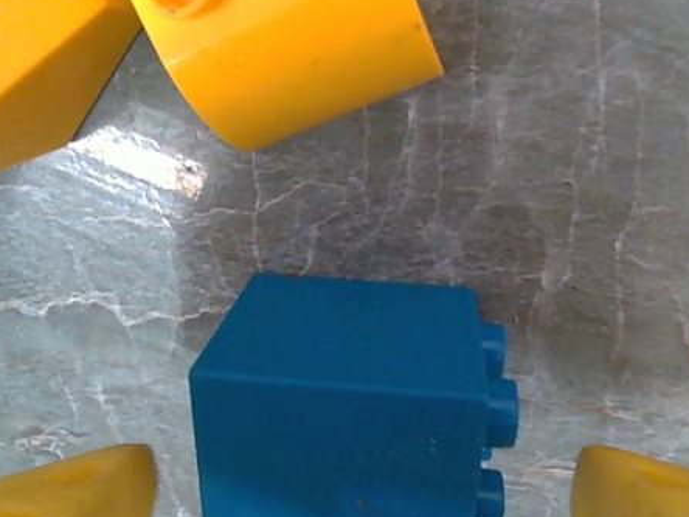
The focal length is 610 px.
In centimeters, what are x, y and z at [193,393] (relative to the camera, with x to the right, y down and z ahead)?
(-1.9, 1.7, 7.9)

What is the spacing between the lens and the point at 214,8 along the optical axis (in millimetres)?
71

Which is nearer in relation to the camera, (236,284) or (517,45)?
(517,45)

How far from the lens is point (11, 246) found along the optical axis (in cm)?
11.0

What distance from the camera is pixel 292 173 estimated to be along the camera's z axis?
98mm

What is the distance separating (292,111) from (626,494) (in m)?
0.07

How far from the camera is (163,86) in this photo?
3.76 inches

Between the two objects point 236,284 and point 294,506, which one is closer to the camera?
point 294,506

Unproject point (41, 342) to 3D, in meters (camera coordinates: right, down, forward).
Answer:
(-0.058, 0.016, 0.118)

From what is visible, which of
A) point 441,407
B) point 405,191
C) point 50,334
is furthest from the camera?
point 50,334

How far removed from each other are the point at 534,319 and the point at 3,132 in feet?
0.28

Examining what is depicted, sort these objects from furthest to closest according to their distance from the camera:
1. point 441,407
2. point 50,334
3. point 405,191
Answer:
point 50,334
point 405,191
point 441,407

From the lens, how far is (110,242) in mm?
107

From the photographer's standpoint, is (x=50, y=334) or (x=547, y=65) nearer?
(x=547, y=65)

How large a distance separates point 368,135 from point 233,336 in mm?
36

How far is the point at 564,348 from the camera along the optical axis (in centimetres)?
10.4

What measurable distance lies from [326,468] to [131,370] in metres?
0.05

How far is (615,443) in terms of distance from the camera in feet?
0.36

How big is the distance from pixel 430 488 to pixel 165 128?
6.8cm

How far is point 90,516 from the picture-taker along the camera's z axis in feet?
0.24

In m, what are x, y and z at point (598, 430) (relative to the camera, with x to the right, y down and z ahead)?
(0.046, 0.031, 0.109)

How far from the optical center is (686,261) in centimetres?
9.5

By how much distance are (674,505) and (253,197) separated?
0.07 meters
